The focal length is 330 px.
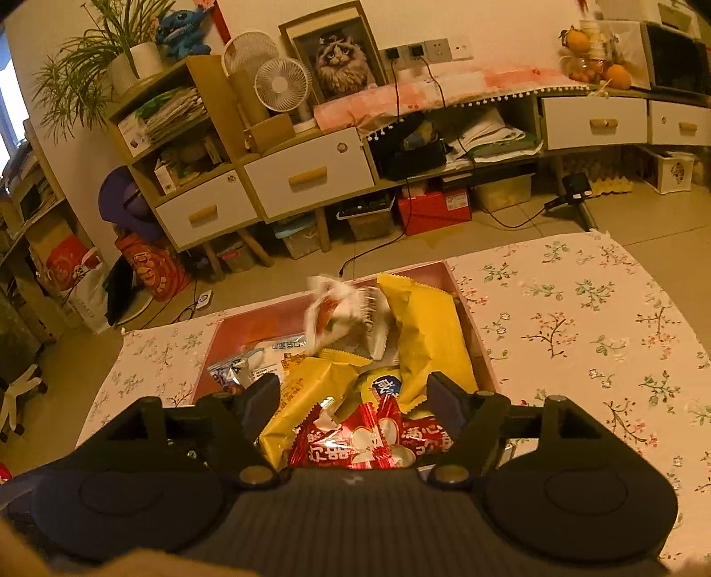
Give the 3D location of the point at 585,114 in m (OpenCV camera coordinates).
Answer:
(0.718, -0.578, 0.705)

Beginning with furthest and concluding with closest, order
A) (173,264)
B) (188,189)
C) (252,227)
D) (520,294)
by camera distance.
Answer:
1. (173,264)
2. (252,227)
3. (188,189)
4. (520,294)

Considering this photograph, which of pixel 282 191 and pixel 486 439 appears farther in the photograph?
pixel 282 191

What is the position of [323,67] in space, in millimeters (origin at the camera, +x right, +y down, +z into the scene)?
(-102, -808, 931)

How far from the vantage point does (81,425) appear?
2.939 ft

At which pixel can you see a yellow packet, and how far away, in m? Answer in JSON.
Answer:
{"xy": [302, 400], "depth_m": 0.231}

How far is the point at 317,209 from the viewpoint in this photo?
1.061m

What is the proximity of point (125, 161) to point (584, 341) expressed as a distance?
4.309 feet

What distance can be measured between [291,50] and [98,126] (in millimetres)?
946

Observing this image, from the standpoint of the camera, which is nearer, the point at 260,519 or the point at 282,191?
the point at 260,519

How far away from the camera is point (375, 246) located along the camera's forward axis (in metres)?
1.095

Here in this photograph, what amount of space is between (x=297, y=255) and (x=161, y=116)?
27.43 inches

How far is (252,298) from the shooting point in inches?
43.21

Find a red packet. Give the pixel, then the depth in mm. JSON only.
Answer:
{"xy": [369, 440], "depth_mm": 181}

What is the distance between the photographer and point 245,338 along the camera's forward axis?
0.370 metres

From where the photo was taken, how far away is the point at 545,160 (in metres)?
0.894

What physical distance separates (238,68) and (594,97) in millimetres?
1180

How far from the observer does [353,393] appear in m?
0.248

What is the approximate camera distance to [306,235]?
1132 millimetres
